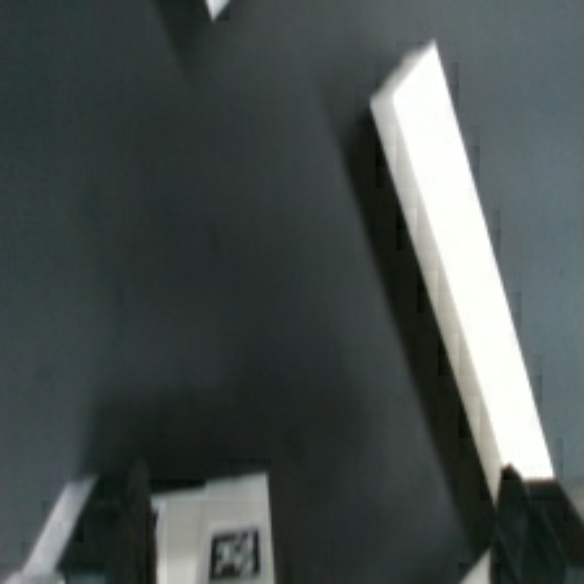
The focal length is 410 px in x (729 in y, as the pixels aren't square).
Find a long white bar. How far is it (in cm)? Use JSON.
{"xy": [415, 116], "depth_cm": 16.8}
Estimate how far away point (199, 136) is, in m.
0.18
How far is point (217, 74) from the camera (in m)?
0.18
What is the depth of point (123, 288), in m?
0.19
